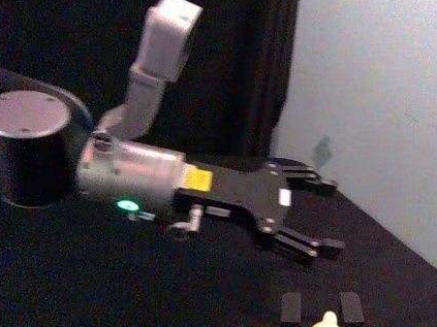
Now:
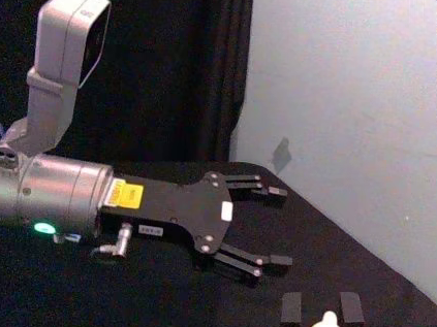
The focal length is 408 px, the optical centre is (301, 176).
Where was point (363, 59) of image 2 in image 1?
[407, 60]
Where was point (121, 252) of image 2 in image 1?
[194, 228]
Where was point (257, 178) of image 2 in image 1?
[310, 170]
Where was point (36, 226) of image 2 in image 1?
[121, 203]
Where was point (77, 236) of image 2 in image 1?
[151, 215]
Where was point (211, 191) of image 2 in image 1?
[270, 179]
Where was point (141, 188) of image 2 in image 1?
[210, 173]
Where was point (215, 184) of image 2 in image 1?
[274, 172]
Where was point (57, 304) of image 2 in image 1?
[125, 278]
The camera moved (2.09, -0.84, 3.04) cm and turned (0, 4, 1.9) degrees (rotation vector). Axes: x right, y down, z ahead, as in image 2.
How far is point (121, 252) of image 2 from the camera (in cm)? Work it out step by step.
Same point in image 1: (194, 228)
Lens distortion: small
Without the rotation = (194, 228) rotated by (0, -4, -1.9) degrees = (165, 233)
Shift in x = 165 - 121 = 44 px
Pixels from centre = 165 - 301 = -136 px
Depth = (focal length * move right - pixels from centre * move ahead) / shift = (408 * 2.09 - (-136) * 3.04) / 44 = (852.72 - (-413.44)) / 44 = 1266.16 / 44 = 28.8 cm
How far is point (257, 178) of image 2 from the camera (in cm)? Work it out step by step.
Same point in image 1: (310, 170)
Lens distortion: small
Without the rotation = (310, 170) rotated by (0, -4, -1.9) degrees = (281, 170)
Shift in x = 281 - 257 = 24 px
Pixels from centre = 281 - 301 = -20 px
Depth = (focal length * move right - pixels from centre * move ahead) / shift = (408 * 2.09 - (-20) * 3.04) / 24 = (852.72 - (-60.8)) / 24 = 913.52 / 24 = 38.1 cm
